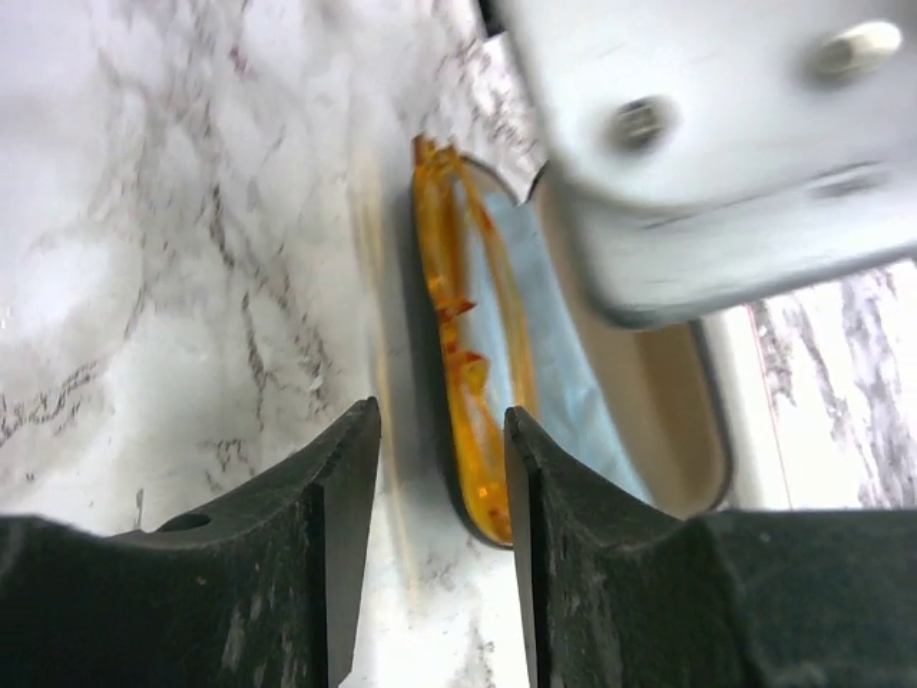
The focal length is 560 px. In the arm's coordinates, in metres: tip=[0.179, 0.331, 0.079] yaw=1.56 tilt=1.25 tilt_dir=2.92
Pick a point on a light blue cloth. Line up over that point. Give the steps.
Light blue cloth: at (575, 419)
Going straight down, the gripper lands at: (350, 452)
Gap right in the image ≈ 0.077 m
Gap up in the image ≈ 0.014 m
Image right, in the arm's axes = (cos(yaw), sin(yaw)) = (cos(1.56), sin(1.56)) = (0.011, 1.000)
Image up, in the arm's axes = (-sin(yaw), cos(yaw)) = (-1.000, 0.011)
Move = gap right · image right + gap up · image up = 0.077 · (0.011, 1.000) + 0.014 · (-1.000, 0.011) = (-0.013, 0.077) m
New position = tip + move = (0.179, 0.331) + (-0.013, 0.077) = (0.166, 0.408) m
Distance to move = √((-0.013)² + 0.077²) = 0.078 m
Lined up before the move (within 0.02 m)? 0.078 ≥ 0.02, so no
